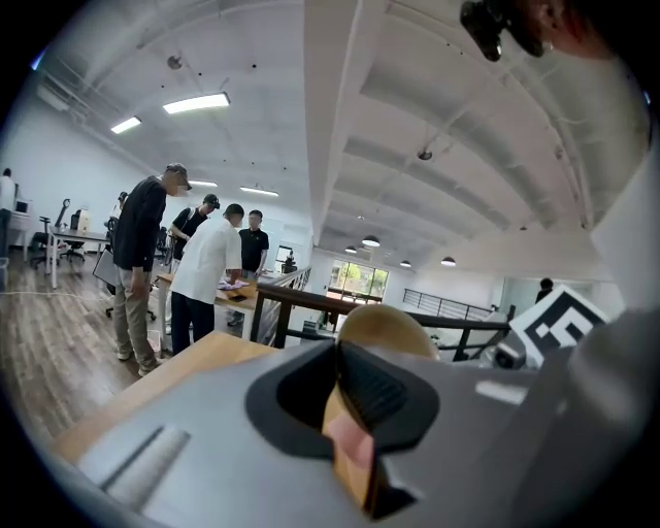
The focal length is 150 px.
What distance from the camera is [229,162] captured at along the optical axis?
4067mm

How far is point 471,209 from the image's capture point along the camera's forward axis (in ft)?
12.103

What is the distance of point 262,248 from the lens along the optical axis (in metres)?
2.183

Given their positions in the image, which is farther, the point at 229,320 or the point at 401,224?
the point at 401,224

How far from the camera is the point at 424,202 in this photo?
4397 mm

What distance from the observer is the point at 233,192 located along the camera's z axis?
16.039ft

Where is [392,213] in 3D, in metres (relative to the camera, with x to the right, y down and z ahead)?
(2.102, -1.823, 5.352)

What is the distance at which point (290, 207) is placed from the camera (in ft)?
17.713

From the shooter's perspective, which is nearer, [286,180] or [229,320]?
[229,320]

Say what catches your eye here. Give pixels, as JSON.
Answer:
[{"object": "bowl", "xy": [387, 323]}]

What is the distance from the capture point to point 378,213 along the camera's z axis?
5670 mm

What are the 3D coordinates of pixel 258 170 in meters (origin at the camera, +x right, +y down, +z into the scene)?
(-2.606, -3.188, 4.547)

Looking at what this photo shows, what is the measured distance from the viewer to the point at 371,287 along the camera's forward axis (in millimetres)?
7785

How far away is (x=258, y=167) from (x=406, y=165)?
14.540 feet

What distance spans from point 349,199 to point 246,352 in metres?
5.384

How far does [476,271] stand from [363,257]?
495.7 cm

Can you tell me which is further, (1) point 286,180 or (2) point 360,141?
(1) point 286,180

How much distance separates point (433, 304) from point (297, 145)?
8.040 meters
